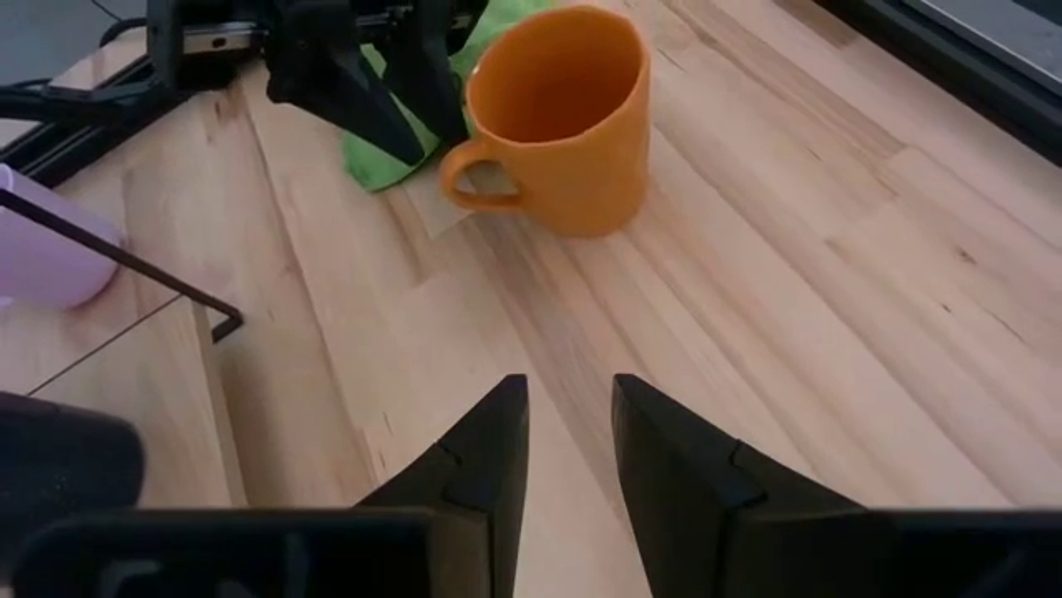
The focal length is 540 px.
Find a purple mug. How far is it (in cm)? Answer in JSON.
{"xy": [57, 273], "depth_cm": 40.0}
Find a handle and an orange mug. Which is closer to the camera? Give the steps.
Handle: pixel (470, 151), depth ≈ 26.7 cm
Orange mug: pixel (558, 82), depth ≈ 30.1 cm
Compare the depths: 26.7 < 30.1
Closer to the camera: handle
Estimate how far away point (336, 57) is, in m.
0.25
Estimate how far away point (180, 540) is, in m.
0.04
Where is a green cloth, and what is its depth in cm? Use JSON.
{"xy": [377, 168], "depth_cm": 38.6}
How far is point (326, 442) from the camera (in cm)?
32.3
